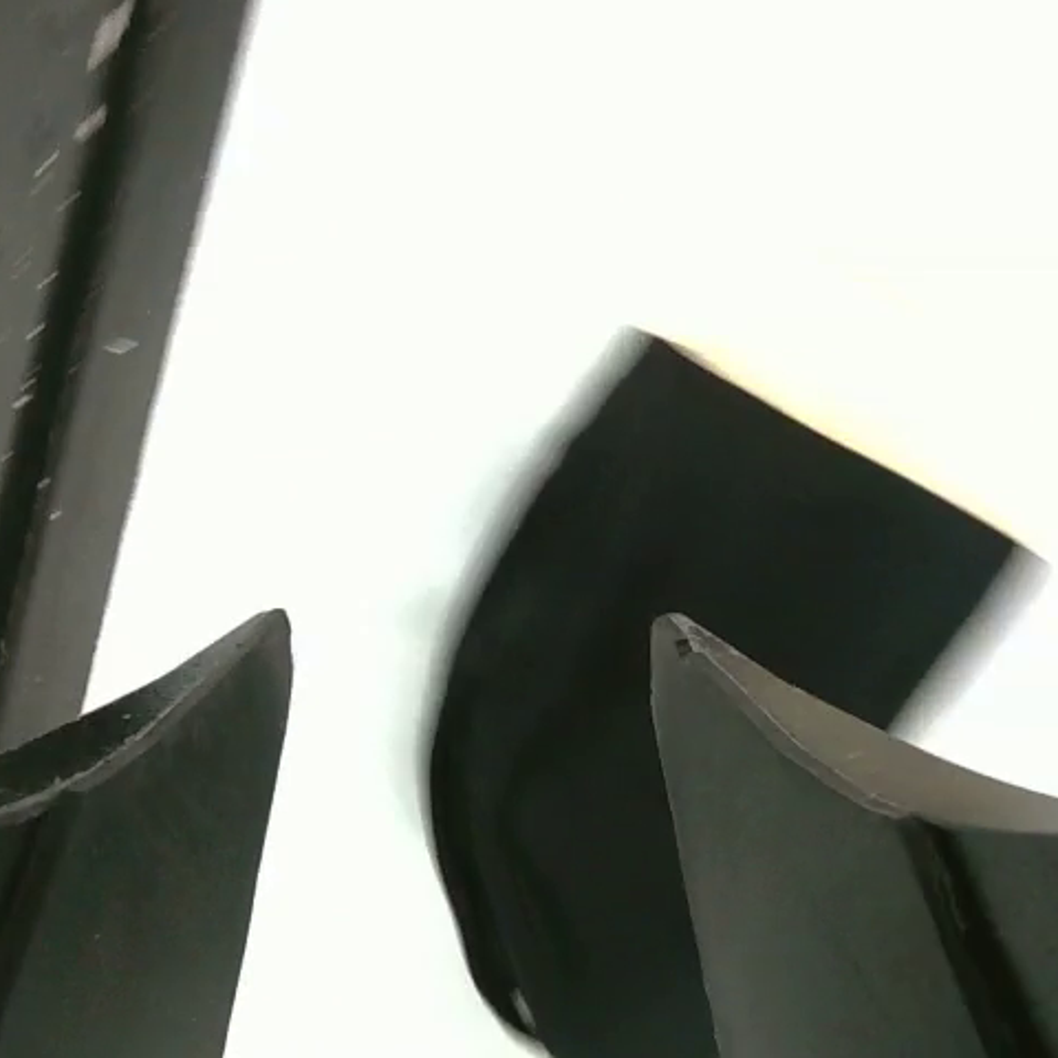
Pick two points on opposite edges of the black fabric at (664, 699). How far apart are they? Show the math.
True size ≈ 19.7 cm
Endpoints: (481, 993), (827, 440)
Apparent size = √((827 − 481)² + (993 − 440)²) = 652 px
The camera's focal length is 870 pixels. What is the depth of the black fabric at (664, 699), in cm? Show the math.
Distance from the camera = focal length × true size / apparent size = 870 × 19.7 / 652 = 26.3 cm
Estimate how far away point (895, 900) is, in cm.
6.3
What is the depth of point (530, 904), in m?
0.260
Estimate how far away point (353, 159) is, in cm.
24.3
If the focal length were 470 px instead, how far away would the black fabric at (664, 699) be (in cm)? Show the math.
Distance from the camera = focal length × true size / apparent size = 470 × 19.7 / 652 = 14.2 cm
